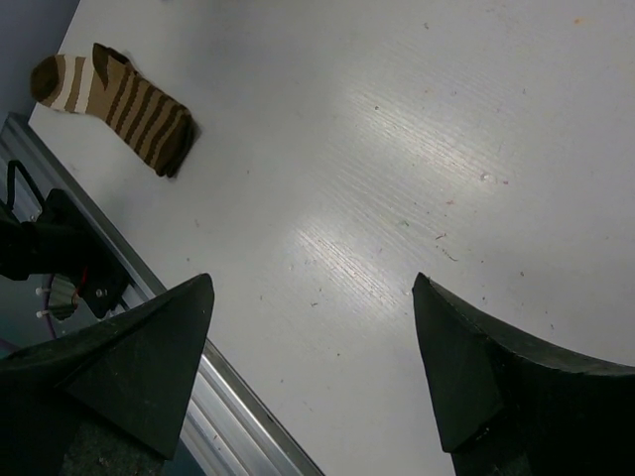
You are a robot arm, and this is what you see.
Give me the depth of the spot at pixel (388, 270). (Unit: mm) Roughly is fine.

320 millimetres

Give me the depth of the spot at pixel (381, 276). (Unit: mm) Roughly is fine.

323 millimetres

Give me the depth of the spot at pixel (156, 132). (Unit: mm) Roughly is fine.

447 millimetres

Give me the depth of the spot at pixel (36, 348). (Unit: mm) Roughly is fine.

80 millimetres

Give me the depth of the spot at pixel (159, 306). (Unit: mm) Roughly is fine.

106 millimetres

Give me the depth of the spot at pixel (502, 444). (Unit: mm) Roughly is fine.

73 millimetres

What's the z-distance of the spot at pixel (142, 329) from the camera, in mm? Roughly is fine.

93 millimetres

